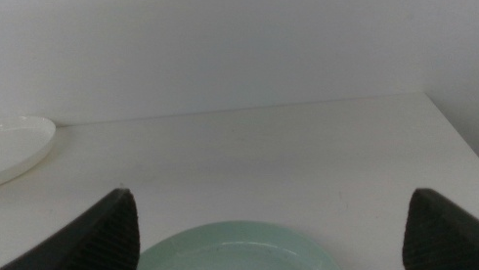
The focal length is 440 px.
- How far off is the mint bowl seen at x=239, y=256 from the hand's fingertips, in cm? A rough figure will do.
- Estimated at 27 cm.
